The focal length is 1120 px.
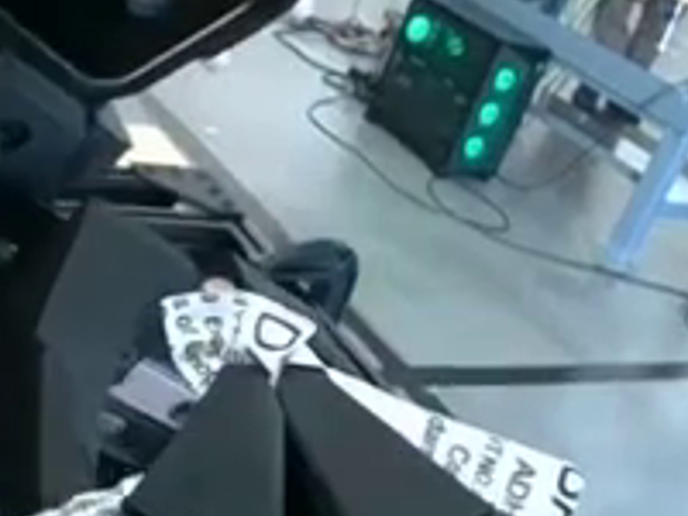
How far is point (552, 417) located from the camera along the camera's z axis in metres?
2.60

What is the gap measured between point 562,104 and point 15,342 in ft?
13.60

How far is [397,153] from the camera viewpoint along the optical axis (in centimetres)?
385.9

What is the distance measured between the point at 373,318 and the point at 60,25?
2.53 meters

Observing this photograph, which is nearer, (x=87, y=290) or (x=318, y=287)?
(x=87, y=290)

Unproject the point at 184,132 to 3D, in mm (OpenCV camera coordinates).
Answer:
(-493, -382, 3353)

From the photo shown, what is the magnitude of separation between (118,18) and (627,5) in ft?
12.28

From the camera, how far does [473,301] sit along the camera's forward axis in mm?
3005

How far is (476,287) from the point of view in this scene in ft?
10.09

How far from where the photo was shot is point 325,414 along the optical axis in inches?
3.73

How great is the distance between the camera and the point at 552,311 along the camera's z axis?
3113 millimetres

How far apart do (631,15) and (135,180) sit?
326.4cm

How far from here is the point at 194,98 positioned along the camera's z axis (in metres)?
3.67

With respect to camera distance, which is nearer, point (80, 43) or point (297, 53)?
point (80, 43)

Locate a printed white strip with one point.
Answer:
[407, 421]

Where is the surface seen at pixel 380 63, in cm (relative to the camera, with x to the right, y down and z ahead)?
(11.6, -71.6, 415.0)

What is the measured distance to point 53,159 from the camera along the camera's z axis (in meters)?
0.18
